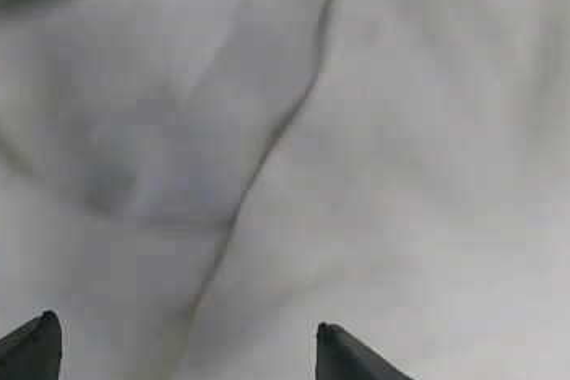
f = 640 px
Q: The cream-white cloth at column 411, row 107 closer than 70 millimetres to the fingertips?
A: no
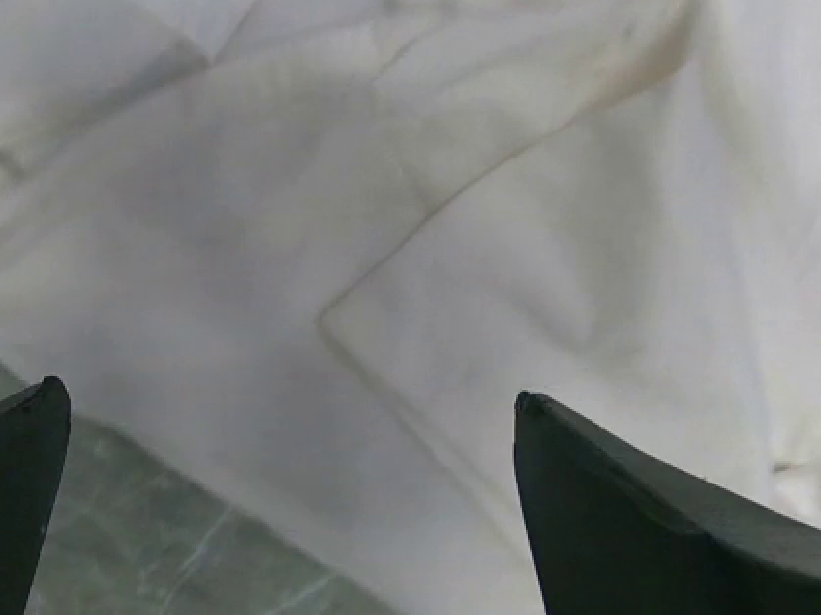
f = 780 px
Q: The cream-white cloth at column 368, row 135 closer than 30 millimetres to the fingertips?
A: no
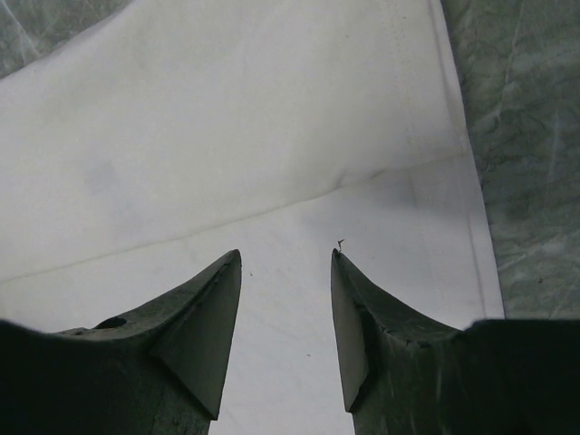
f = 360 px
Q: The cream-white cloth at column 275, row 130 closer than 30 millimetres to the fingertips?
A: no
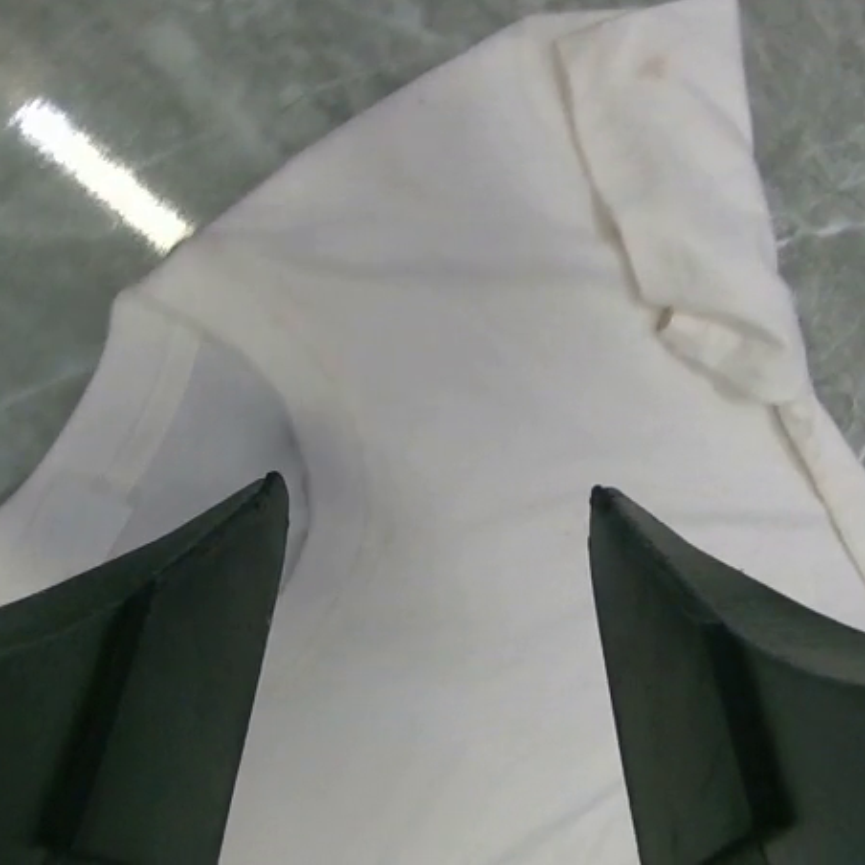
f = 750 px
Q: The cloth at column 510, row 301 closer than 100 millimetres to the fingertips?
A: no
